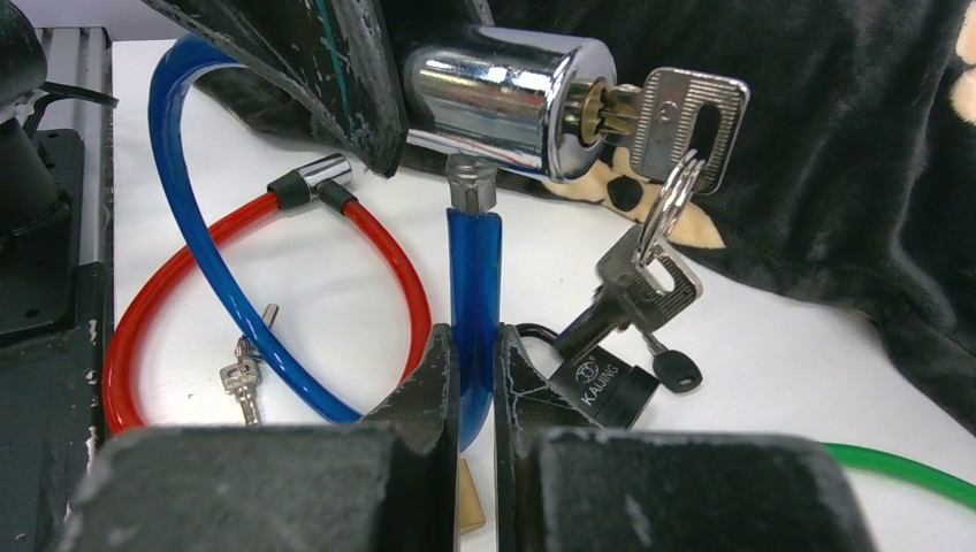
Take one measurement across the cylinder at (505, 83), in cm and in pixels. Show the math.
Physical span ≈ 2.3 cm
Edges: (495, 163), (513, 31)
Apparent span = sqrt((513 - 495)^2 + (163 - 31)^2) = 133 px
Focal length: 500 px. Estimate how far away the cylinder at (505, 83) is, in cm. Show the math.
Depth = focal length * physical span / apparent span = 500 * 2.3 / 133 = 8.6 cm
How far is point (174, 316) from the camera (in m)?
0.285
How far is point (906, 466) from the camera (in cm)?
27.6
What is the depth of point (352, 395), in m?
0.268
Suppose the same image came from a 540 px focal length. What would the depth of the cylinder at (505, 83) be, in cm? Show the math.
Depth = focal length * physical span / apparent span = 540 * 2.3 / 133 = 9.3 cm
